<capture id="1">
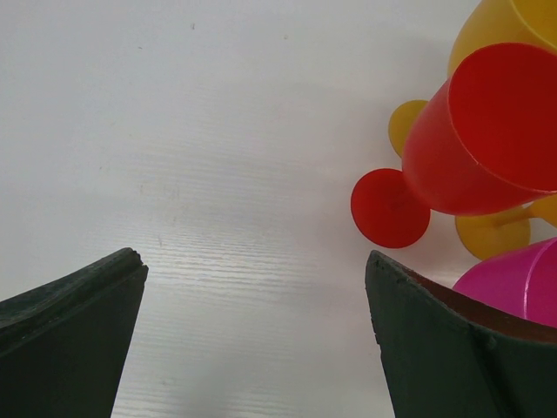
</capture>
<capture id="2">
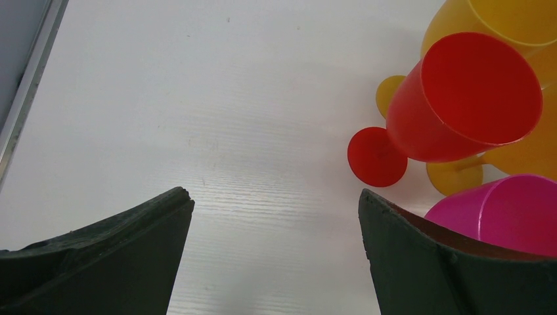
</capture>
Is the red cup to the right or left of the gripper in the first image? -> Right.
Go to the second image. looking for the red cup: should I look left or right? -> Right.
